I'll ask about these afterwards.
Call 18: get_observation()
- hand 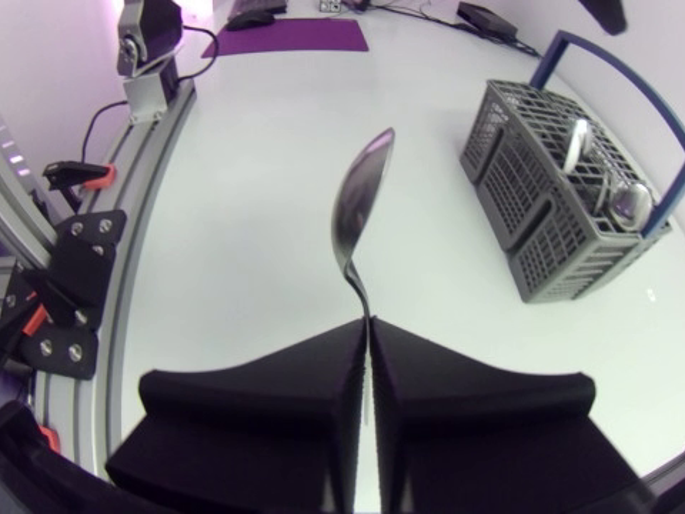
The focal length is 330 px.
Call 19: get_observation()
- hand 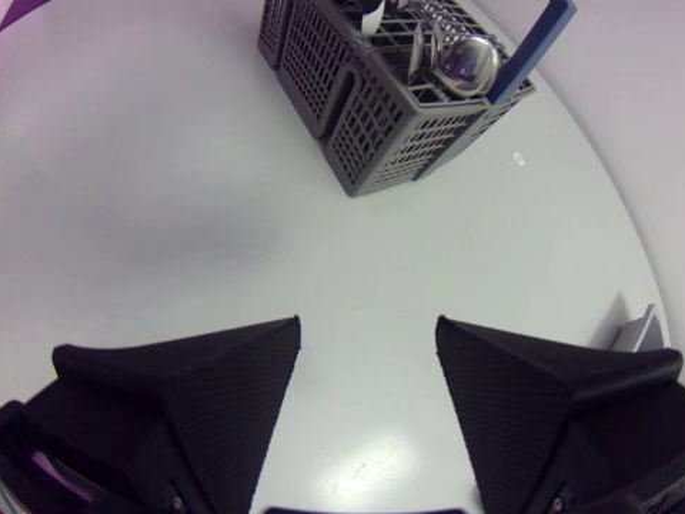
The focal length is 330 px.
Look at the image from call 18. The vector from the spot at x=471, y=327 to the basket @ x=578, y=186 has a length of 0.15 meters.
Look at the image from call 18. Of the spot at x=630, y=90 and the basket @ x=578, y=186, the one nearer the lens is the basket @ x=578, y=186.
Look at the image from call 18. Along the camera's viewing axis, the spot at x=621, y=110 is 0.49 meters out.
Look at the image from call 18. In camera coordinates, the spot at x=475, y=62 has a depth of 0.60 meters.
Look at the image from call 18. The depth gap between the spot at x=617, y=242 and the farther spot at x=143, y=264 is 0.10 meters.
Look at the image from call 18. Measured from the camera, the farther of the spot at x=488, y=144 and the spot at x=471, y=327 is the spot at x=488, y=144.
